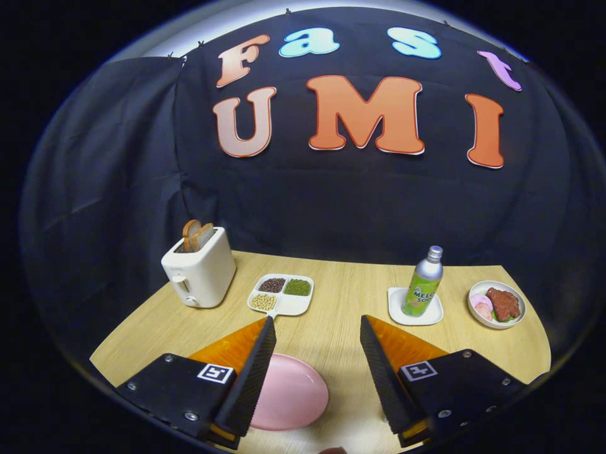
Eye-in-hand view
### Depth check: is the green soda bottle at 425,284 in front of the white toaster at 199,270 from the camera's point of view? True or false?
true

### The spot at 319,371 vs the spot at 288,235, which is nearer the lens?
the spot at 319,371

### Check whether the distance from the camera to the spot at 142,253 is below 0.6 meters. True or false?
false

